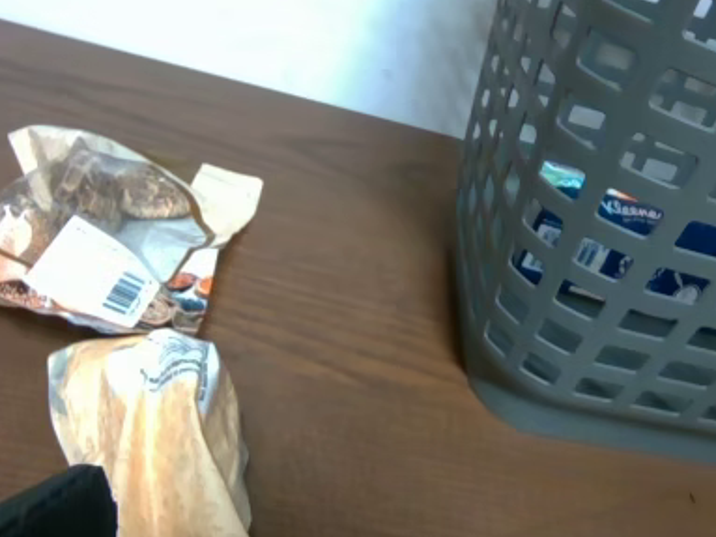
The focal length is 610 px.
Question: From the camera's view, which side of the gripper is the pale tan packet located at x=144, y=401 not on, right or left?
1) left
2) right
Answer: 2

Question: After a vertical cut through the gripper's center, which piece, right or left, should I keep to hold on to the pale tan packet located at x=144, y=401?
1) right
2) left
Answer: 2

